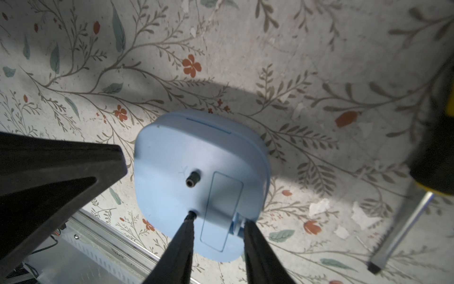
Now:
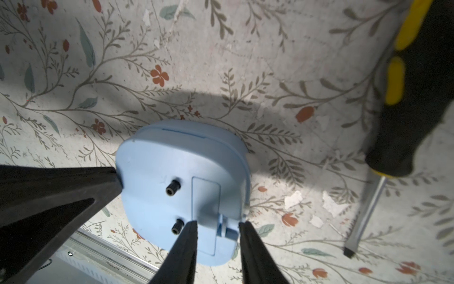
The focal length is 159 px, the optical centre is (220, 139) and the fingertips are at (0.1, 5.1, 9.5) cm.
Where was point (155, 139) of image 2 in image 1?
[179, 127]
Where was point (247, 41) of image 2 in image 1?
[292, 36]
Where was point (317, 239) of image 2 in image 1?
[339, 250]
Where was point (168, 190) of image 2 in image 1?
[188, 181]
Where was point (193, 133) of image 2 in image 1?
[218, 127]
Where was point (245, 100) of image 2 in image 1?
[281, 99]
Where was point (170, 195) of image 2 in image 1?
[190, 187]
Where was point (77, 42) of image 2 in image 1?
[109, 25]
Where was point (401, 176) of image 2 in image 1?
[450, 194]
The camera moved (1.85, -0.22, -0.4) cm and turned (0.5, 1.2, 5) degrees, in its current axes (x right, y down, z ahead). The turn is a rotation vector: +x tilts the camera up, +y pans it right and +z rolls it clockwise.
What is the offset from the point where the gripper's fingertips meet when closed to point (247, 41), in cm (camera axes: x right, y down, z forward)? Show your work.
In image 1: (292, 36)
Lens distortion: small
Without the rotation = (292, 36) rotated by (-0.5, -1.2, -5) degrees = (279, 33)
Parallax in x = 279 - 247 = 32 px
Pixels from centre = 279 - 220 = 59 px
Depth = (focal length · move right - pixels from centre · move ahead) / parallax = (159 · 1.85 - 59 · (-0.4)) / 32 = (294.15 - (-23.6)) / 32 = 317.75 / 32 = 9.9 cm
Right of the camera ≈ 1.7 cm
Down from the camera ≈ -5.7 cm
Offset = (right, down, depth) - fingertips = (1.7, -5.7, 9.9) - (0.1, 5.1, 9.5) = (1.6, -10.8, 0.4) cm
Between the fingers? no
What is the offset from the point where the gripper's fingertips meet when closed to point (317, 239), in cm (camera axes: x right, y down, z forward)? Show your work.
In image 1: (339, 250)
Lens distortion: small
Without the rotation = (339, 250) rotated by (-0.5, -1.2, -5) degrees = (344, 240)
Parallax in x = 344 - 317 = 27 px
Pixels from centre = 344 - 220 = 124 px
Depth = (focal length · move right - pixels from centre · move ahead) / parallax = (159 · 1.85 - 124 · (-0.4)) / 27 = (294.15 - (-49.6)) / 27 = 343.75 / 27 = 12.7 cm
Right of the camera ≈ 7.8 cm
Down from the camera ≈ 7.5 cm
Offset = (right, down, depth) - fingertips = (7.8, 7.5, 12.7) - (0.1, 5.1, 9.5) = (7.7, 2.4, 3.2) cm
Between the fingers? no
